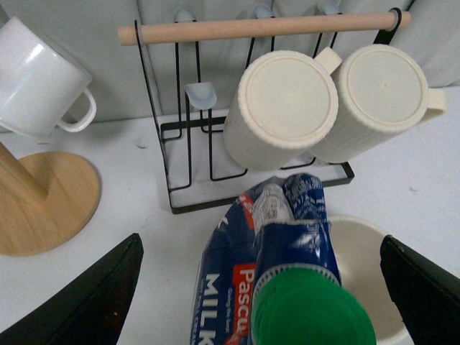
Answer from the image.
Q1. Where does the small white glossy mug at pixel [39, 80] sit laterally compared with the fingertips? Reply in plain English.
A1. From here, 15.0 cm to the left.

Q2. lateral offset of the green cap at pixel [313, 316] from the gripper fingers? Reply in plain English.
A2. Something like 1.3 cm to the right.

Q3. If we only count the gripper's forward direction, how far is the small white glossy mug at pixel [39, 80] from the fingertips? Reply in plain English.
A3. That'd be 14.1 cm.

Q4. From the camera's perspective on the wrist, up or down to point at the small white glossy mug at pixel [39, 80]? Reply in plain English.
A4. That's a move up.

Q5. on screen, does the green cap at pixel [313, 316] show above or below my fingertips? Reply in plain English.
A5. In the 2D image, the green cap at pixel [313, 316] is below the fingertips.

